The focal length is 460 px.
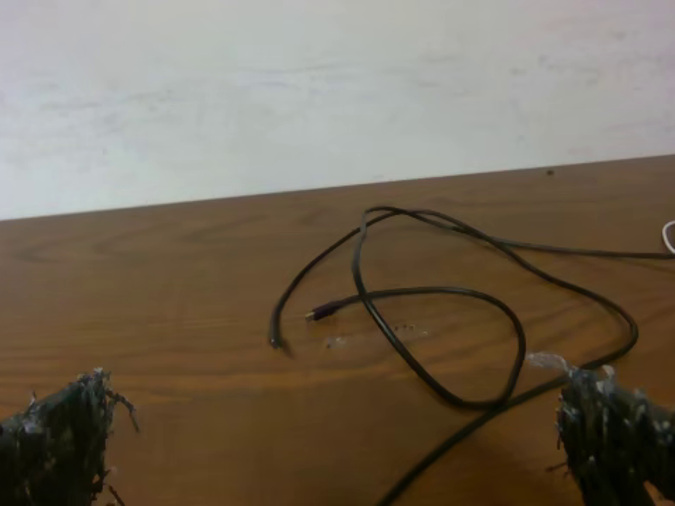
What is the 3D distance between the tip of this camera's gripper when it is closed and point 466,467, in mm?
203

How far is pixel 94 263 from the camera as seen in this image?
19.01 inches

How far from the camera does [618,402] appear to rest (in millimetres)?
79

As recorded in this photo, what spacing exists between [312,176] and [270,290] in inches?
9.15

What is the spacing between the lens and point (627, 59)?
22.60 inches

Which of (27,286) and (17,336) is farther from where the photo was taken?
(27,286)

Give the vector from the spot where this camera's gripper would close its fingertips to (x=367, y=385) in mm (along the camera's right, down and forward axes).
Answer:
(24, 58, 223)

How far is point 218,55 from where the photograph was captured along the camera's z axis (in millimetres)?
522

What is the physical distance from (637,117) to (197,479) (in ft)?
2.206

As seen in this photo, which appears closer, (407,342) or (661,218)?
(407,342)

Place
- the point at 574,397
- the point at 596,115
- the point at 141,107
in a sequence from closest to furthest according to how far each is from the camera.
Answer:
the point at 574,397, the point at 141,107, the point at 596,115

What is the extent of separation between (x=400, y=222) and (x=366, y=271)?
0.106 m

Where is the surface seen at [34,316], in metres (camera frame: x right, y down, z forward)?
(-0.278, 0.059, 0.407)

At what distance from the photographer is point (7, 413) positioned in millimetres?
311

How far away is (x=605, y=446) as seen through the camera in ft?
0.269

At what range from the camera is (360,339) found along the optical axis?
0.358 m

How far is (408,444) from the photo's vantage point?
276 millimetres

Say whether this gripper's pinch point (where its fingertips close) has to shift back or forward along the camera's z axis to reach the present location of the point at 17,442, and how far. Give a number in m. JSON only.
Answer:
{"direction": "back", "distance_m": 0.028}

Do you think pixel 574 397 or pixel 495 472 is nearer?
pixel 574 397

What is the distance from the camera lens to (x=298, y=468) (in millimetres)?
266

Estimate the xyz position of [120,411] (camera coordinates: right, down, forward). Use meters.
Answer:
(-0.150, 0.109, 0.309)

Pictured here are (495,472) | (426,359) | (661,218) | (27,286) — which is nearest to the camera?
(495,472)

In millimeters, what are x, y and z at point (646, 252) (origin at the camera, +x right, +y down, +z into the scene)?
(294, -1, 441)

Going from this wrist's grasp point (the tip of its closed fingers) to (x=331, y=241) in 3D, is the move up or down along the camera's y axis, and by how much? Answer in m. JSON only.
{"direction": "up", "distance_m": 0.047}

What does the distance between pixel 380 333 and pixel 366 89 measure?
329mm

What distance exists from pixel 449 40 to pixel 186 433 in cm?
50.1

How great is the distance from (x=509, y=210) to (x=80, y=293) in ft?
1.537
